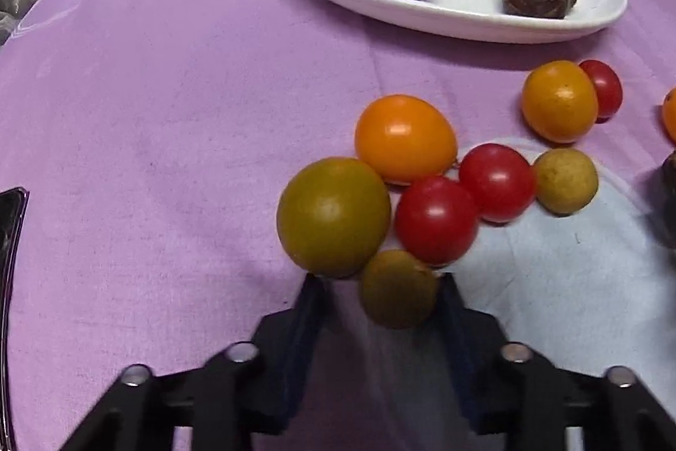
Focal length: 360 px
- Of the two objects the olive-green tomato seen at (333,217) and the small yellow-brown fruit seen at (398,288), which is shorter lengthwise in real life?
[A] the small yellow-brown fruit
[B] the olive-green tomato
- [A]
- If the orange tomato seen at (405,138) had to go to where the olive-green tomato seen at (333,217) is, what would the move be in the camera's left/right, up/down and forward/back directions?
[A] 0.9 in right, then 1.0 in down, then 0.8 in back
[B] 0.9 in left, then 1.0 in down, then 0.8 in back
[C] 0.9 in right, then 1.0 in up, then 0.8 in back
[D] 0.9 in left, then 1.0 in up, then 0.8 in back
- [B]
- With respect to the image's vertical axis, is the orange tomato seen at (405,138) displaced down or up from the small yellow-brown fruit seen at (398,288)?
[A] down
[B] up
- [B]
